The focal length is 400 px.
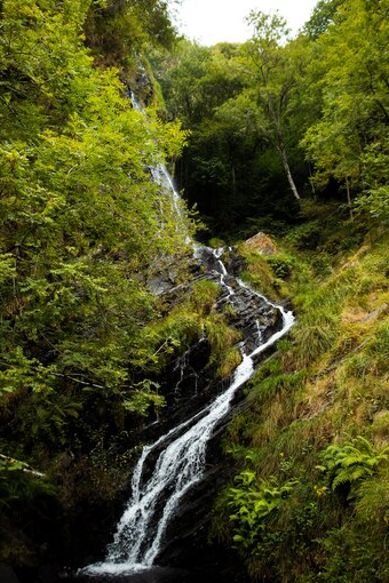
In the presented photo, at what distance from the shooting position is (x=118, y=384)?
533cm

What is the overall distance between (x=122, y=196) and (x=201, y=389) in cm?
563

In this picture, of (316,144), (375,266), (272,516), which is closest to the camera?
(272,516)

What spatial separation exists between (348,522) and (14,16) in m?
7.48

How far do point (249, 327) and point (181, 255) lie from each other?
11.1 feet

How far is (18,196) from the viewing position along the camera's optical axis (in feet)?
16.2

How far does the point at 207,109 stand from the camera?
25822 millimetres

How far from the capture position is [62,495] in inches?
312

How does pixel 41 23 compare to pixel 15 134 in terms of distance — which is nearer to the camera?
pixel 41 23

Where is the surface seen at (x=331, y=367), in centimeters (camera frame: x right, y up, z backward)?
(270, -151, -807)

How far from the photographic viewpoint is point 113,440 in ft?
30.5

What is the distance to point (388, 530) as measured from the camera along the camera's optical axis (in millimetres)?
4564

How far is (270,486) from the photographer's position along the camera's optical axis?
248 inches

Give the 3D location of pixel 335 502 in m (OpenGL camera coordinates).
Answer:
(1.88, -2.81, -5.38)

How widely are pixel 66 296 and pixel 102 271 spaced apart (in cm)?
164

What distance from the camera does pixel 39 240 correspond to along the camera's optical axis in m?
5.11

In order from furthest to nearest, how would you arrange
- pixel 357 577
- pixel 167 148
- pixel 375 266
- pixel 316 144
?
pixel 316 144 → pixel 375 266 → pixel 167 148 → pixel 357 577

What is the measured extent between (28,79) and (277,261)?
11707mm

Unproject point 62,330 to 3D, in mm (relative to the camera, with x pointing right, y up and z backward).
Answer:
(-2019, -604, -6085)

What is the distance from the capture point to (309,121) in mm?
21305

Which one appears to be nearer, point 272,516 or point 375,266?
point 272,516

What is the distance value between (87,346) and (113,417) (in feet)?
16.3

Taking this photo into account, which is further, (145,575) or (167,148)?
(167,148)
